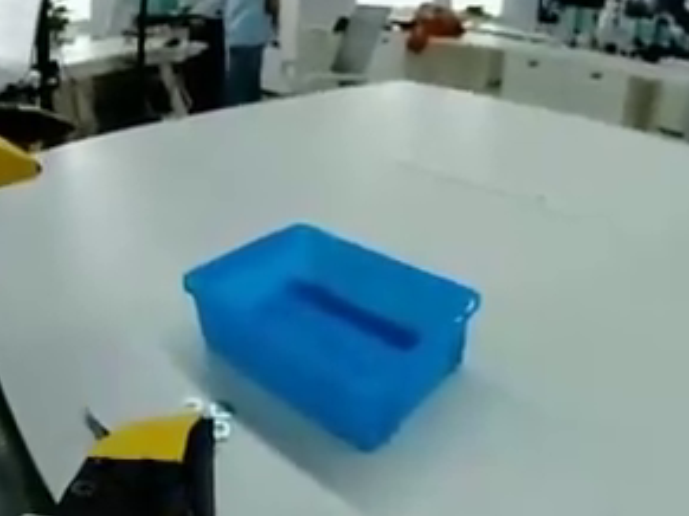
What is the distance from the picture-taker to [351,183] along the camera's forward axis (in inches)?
24.70

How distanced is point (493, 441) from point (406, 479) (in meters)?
0.058

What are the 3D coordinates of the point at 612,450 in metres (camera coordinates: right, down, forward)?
(0.149, 0.121, 0.251)

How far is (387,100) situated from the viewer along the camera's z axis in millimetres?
1088

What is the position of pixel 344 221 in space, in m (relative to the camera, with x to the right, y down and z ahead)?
(0.000, -0.039, 0.532)

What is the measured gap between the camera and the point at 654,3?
3965 millimetres

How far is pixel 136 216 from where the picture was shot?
1.735 ft

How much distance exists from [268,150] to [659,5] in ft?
17.107

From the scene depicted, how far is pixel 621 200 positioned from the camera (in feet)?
1.929

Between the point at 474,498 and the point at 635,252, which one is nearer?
the point at 474,498

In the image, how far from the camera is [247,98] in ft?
7.795

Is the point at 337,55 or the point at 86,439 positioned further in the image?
the point at 337,55

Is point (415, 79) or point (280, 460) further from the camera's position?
point (415, 79)

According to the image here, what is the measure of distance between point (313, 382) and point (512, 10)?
18.600 feet

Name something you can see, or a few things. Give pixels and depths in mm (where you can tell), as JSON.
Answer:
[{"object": "washers", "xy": [209, 413]}, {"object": "blue container", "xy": [327, 325], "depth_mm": 370}]

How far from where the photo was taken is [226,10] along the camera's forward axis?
215.9 centimetres

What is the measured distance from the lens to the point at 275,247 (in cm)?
38.6

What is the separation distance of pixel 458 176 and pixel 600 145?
0.367 metres
